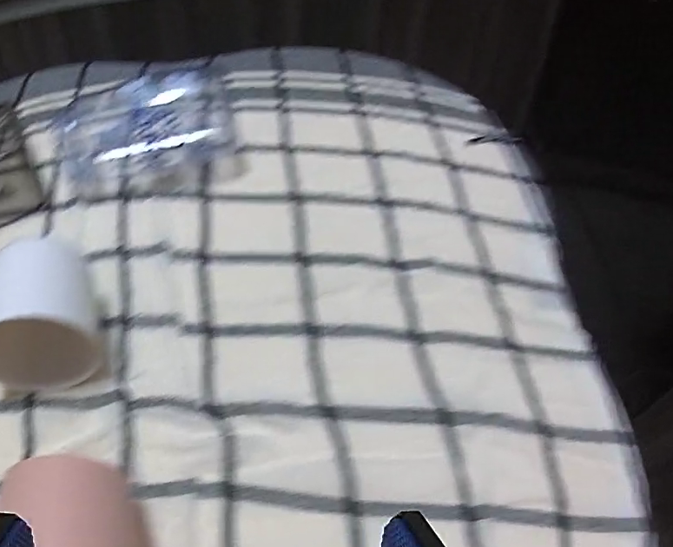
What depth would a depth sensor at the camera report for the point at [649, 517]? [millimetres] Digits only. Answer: 247
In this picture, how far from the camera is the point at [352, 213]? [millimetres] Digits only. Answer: 359
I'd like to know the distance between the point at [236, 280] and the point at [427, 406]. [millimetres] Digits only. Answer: 132
